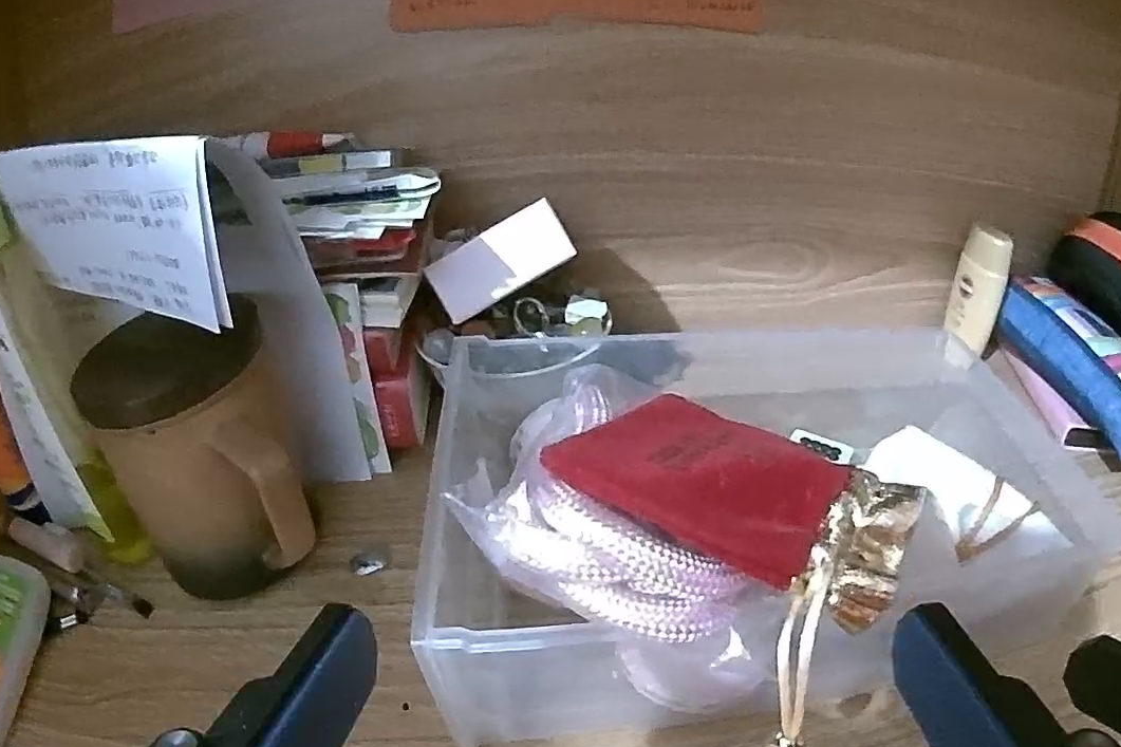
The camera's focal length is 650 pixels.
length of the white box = 7.1 centimetres.
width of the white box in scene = 3.4 centimetres.
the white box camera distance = 30.5 centimetres.
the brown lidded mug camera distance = 19.7 centimetres.
